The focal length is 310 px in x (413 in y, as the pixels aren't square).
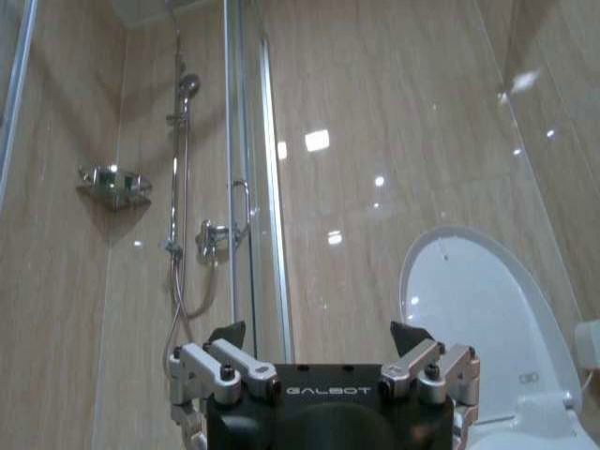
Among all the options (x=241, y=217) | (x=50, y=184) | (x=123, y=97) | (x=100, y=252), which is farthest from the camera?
(x=123, y=97)

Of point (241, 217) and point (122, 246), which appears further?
point (122, 246)

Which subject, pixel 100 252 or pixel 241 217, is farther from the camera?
pixel 100 252

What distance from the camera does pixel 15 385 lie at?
100.1cm

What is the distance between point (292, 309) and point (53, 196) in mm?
1030

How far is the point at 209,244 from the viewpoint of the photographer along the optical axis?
1349 millimetres

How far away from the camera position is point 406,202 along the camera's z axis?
1.324 metres

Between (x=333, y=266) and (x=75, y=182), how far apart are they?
1.170 meters

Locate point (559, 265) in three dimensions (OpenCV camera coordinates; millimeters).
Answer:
(986, 109, 1161)

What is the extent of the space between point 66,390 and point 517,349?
5.125 ft

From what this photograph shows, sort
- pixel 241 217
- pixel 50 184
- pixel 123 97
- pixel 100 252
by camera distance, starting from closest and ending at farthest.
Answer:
pixel 241 217
pixel 50 184
pixel 100 252
pixel 123 97

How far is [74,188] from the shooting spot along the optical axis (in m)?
1.332

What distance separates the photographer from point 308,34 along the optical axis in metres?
1.642

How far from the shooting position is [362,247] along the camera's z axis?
129.9 centimetres

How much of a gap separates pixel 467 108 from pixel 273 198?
944mm

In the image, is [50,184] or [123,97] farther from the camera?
[123,97]

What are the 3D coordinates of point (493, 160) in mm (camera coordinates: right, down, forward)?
(828, -219, 1313)

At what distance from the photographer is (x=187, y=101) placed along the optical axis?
1628mm

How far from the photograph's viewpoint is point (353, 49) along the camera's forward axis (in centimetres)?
157.4

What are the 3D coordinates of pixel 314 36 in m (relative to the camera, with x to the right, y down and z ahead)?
(0.064, -0.775, 1.634)

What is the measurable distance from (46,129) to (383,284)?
4.777 feet

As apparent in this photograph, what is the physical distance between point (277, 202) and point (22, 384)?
1.022 m

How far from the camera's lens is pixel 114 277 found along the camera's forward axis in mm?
1429
